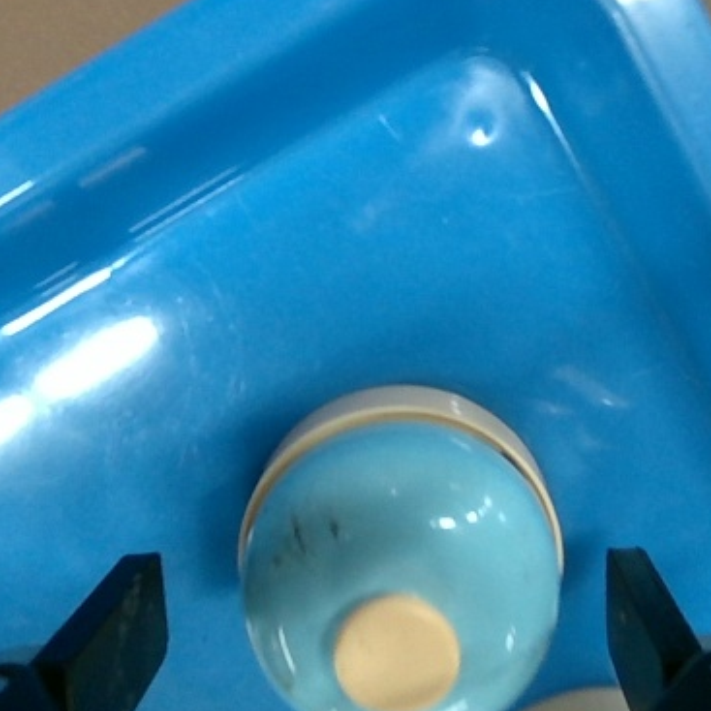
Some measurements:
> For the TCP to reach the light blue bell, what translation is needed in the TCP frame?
5 millimetres right, 19 millimetres up, 37 millimetres back
